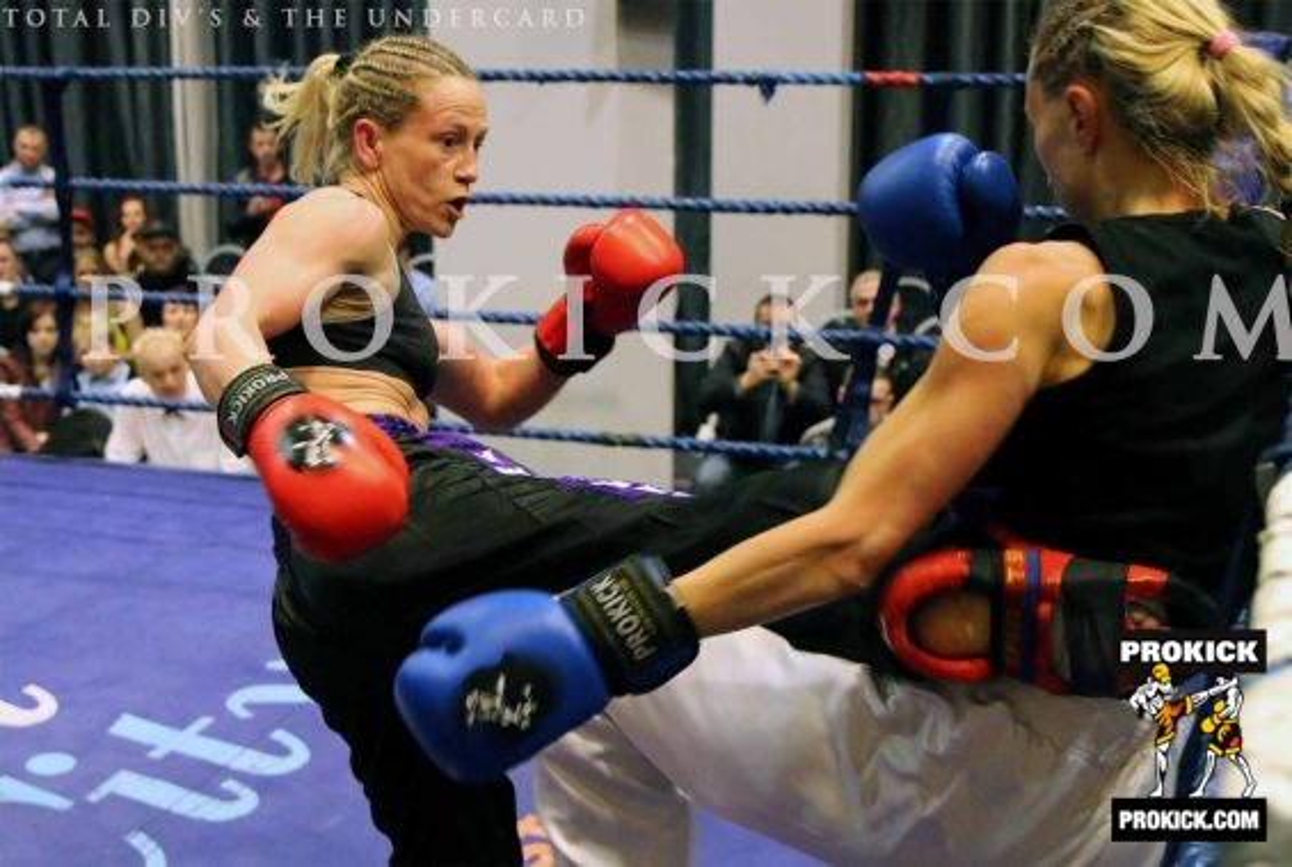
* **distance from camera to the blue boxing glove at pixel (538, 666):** 223 centimetres
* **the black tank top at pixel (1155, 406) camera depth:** 227 centimetres
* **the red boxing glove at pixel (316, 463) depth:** 242 centimetres
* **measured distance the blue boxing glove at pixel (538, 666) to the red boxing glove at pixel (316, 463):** 36 centimetres
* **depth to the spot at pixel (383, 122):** 295 centimetres
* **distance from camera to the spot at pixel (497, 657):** 223 centimetres
